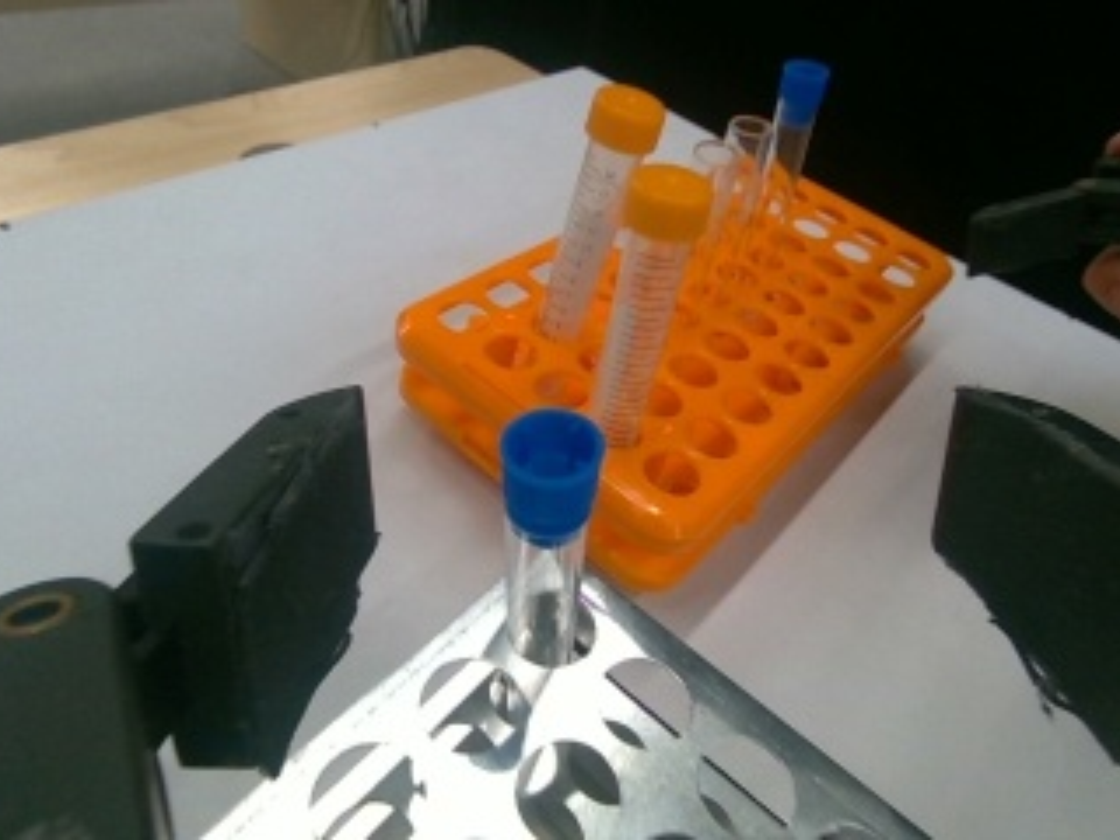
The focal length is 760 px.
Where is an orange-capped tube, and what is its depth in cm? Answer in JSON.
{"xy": [624, 113], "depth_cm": 20.4}
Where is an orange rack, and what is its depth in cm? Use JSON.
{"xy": [803, 316], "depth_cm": 29.7}
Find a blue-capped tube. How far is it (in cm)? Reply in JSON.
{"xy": [554, 439], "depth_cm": 12.0}
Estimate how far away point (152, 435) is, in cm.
25.8
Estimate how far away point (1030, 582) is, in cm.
8.5
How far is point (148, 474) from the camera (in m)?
0.246
